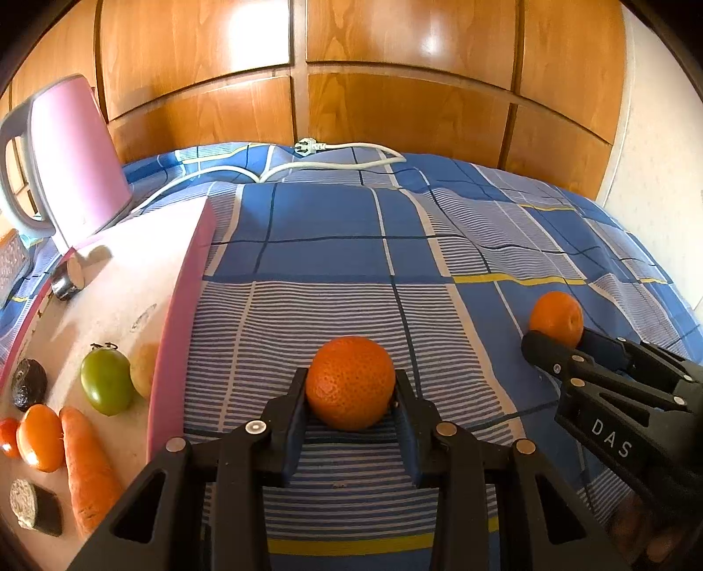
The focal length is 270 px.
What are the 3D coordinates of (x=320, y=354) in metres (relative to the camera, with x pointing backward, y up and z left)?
(-0.105, -0.019, 0.011)

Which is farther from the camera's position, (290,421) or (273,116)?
(273,116)

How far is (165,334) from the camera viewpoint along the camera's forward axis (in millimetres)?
99

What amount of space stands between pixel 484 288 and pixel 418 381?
9.7cm

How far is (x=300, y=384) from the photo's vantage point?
0.10m

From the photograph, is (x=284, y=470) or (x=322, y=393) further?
(x=322, y=393)

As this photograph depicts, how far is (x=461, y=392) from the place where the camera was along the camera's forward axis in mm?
121

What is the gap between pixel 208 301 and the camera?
0.16 meters

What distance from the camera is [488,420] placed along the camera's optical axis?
10.8cm

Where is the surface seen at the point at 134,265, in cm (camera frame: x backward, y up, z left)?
(-18.0, 3.5, 18.9)

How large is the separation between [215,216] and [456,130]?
0.42 m

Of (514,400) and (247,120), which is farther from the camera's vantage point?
(247,120)

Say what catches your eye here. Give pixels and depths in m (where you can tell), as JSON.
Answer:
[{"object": "wooden cabinet", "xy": [395, 88], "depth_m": 0.324}, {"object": "pink kettle", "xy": [74, 158]}, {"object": "small orange fruit", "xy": [40, 437]}, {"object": "green tomato", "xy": [107, 381]}, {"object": "pink tray", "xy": [175, 334], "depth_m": 0.111}, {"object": "carrot", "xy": [88, 465]}]

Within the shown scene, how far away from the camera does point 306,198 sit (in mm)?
241

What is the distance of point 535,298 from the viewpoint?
0.17 meters

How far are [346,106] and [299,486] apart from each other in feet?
1.53

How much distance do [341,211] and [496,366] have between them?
0.594 ft

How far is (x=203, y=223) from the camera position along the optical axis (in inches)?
7.13
